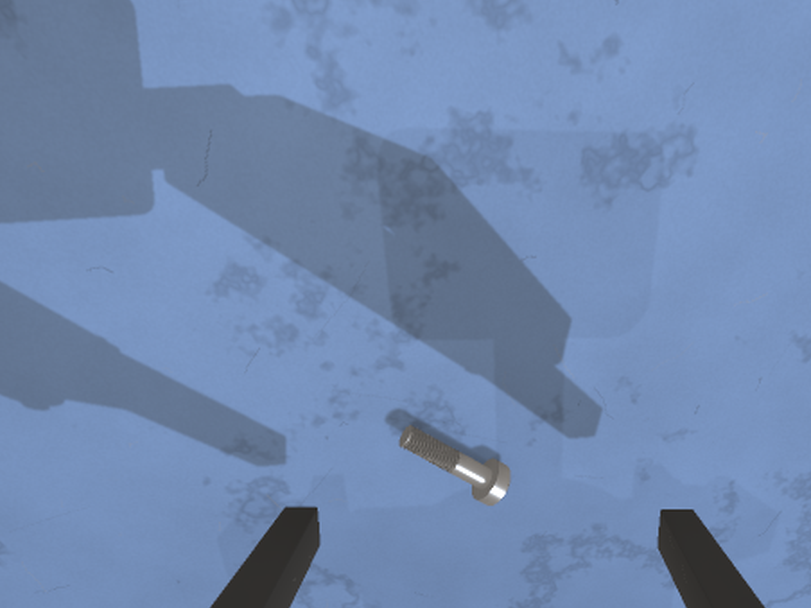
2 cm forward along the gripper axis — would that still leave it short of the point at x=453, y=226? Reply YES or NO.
NO.
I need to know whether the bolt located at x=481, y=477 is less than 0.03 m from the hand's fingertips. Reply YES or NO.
YES.
